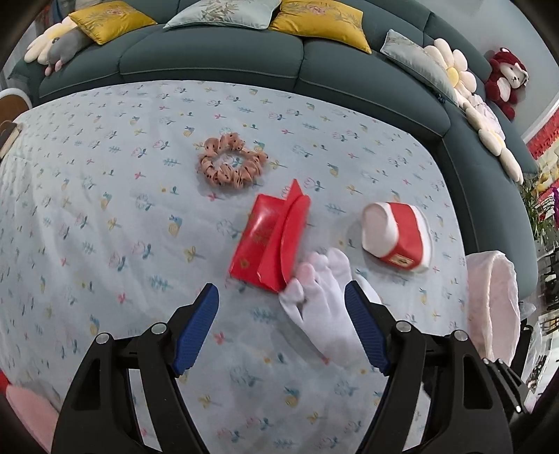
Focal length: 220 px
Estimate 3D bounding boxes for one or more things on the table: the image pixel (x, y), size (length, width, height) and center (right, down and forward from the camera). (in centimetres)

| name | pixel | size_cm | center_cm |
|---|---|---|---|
| red envelope | [264, 257] | [9.0, 4.9, 3.9] | [-0.6, 0.7, 18.6] |
| red and white container | [398, 234] | [8.6, 7.3, 4.6] | [13.0, 1.3, 20.9] |
| brown hair scrunchie | [251, 167] | [7.4, 6.6, 1.7] | [-5.6, -7.0, 22.3] |

